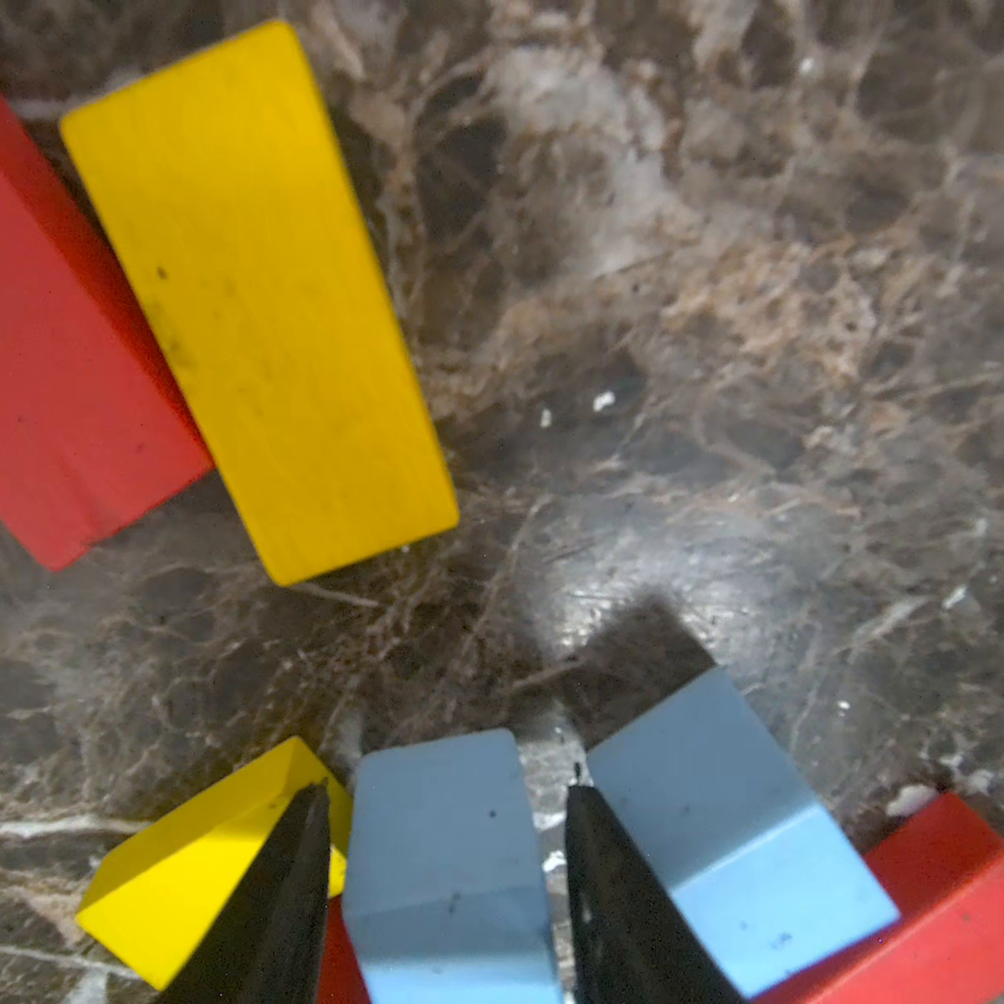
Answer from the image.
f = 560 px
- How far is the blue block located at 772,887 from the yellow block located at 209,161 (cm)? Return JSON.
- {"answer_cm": 11.5}
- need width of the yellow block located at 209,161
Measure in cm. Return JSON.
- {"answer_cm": 2.9}
